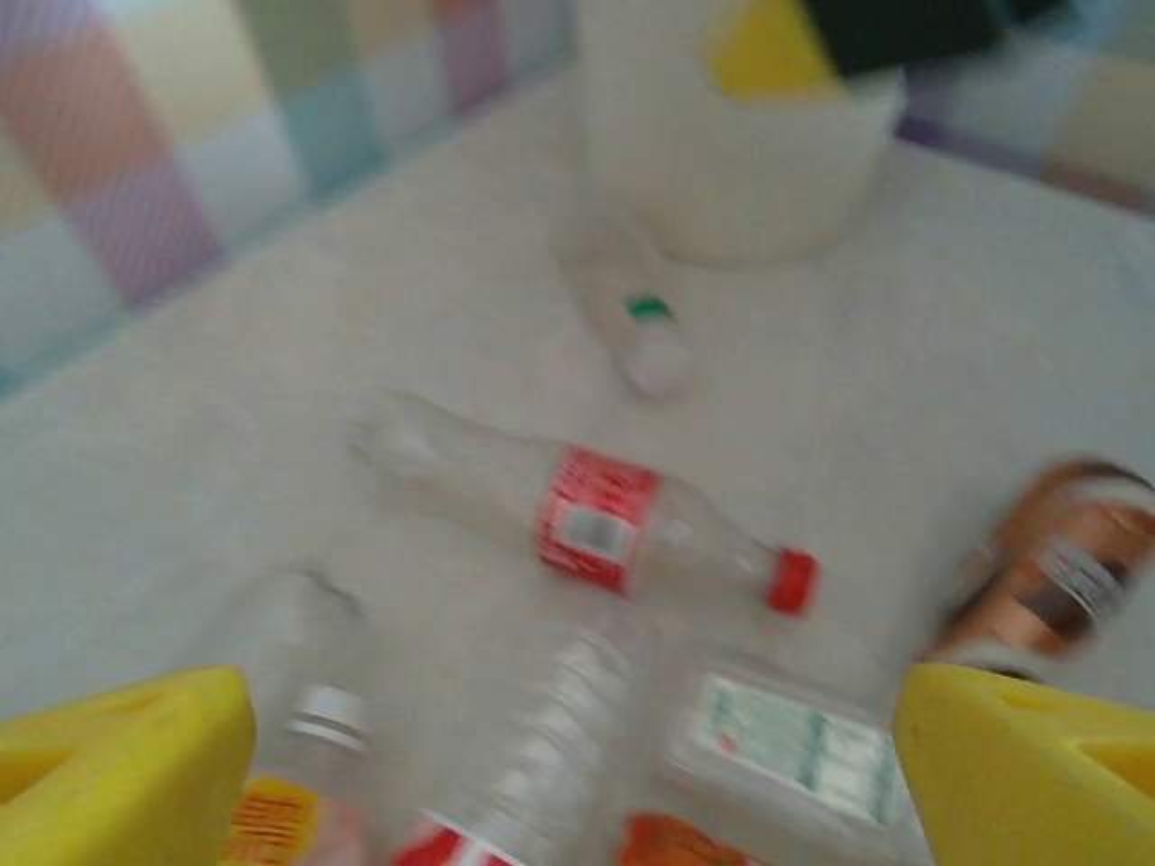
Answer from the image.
<question>A helper must lay a rope straight from the camera to one object. Which requires the shortest rope, the small white bottle near (616, 269) or the brown-sleeved bottle near (1056, 569)?
(a) the brown-sleeved bottle (b) the small white bottle</question>
<answer>a</answer>
<question>To spot the brown-sleeved bottle near (1056, 569) near the beginning of an edge-to-edge sweep of the photo, should the sweep begin at the left or right edge?
(a) right (b) left</question>
<answer>a</answer>
<question>A point further along the ray from the small white bottle near (616, 269) past the brown-sleeved bottle near (1056, 569) lies on which side of the brown-sleeved bottle near (1056, 569), right or left?
(a) right (b) left</question>
<answer>a</answer>
